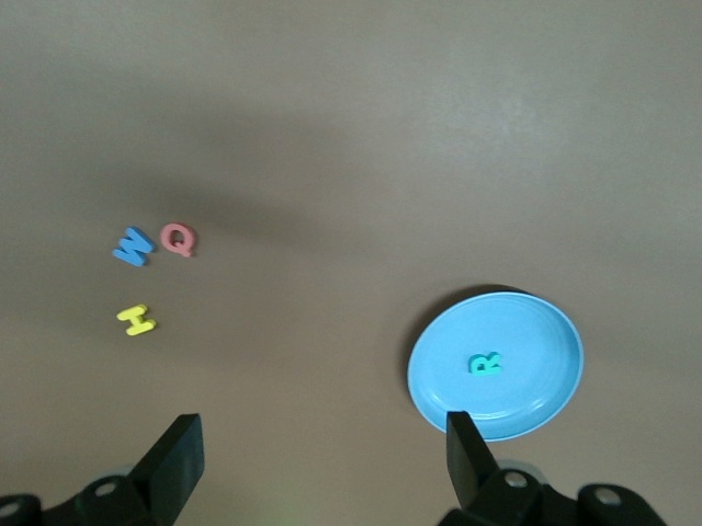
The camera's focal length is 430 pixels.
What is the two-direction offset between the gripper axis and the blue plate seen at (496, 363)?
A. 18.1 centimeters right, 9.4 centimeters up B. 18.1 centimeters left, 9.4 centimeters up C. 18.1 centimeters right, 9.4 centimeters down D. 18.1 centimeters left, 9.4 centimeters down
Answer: C. 18.1 centimeters right, 9.4 centimeters down
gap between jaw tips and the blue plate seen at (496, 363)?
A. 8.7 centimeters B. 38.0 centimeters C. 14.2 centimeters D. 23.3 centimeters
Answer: B. 38.0 centimeters
